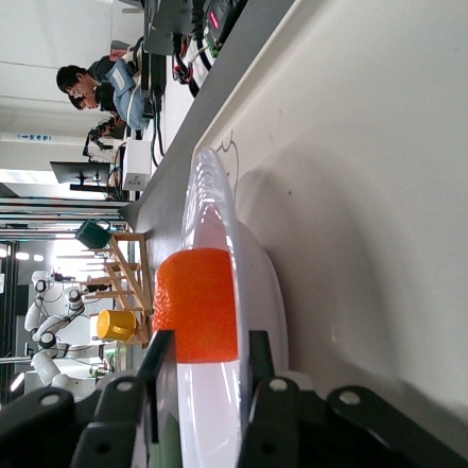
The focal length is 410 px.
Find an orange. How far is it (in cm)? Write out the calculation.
Location: (193, 282)
Edge pixels: (191, 250), (196, 362)
Apparent size = sqrt((196 - 191)**2 + (362 - 250)**2) = 112 px
Actual size ~ 5.7 cm
Distance from the camera = focal length * actual size / apparent size = 410 * 5.7 / 112 = 20.9 cm
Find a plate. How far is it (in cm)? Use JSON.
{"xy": [214, 391], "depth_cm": 27.5}
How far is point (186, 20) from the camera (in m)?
0.472
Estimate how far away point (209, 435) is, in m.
0.257
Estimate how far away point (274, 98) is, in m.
0.238
